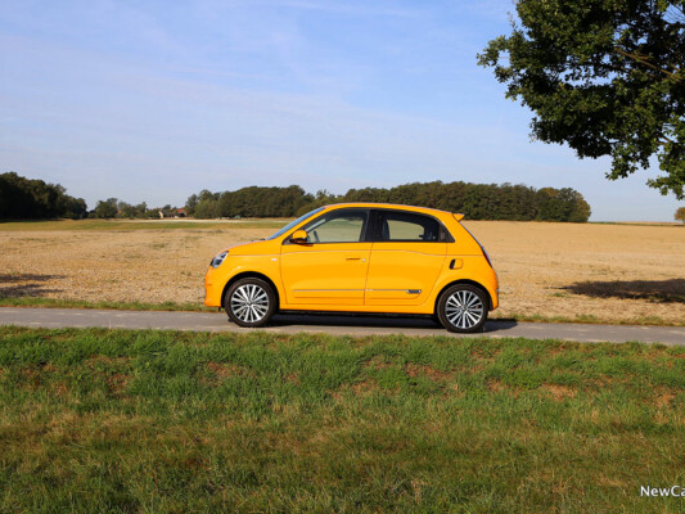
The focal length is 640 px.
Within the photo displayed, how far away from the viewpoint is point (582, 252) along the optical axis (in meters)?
47.5

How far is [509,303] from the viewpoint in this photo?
634 inches

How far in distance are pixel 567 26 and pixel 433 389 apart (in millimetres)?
10961

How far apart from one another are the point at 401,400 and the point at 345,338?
1.85 meters

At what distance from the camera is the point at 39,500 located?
437cm

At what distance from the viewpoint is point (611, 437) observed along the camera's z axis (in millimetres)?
5805

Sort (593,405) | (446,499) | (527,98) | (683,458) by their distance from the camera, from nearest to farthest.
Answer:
(446,499), (683,458), (593,405), (527,98)

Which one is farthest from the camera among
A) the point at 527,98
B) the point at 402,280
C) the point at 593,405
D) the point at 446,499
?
the point at 527,98

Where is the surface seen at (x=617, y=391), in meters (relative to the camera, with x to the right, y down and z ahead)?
(3.17, 1.55, 7.34)

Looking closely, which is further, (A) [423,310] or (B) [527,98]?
(B) [527,98]

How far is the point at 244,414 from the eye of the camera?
636 centimetres

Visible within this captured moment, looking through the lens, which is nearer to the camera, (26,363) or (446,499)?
(446,499)

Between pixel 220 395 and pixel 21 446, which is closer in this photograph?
pixel 21 446

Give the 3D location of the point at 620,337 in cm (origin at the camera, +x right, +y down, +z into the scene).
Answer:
(425, 123, 976)

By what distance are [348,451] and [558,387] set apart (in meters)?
3.29

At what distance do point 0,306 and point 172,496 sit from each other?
30.0ft

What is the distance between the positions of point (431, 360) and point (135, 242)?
52562mm

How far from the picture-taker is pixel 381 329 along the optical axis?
10.0 metres

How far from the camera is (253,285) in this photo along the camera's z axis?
9.81m

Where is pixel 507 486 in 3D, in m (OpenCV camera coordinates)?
(1.21, 1.69, 4.71)

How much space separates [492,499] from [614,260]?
38.1 meters

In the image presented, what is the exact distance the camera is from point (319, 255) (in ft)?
31.6

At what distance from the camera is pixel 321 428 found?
238 inches
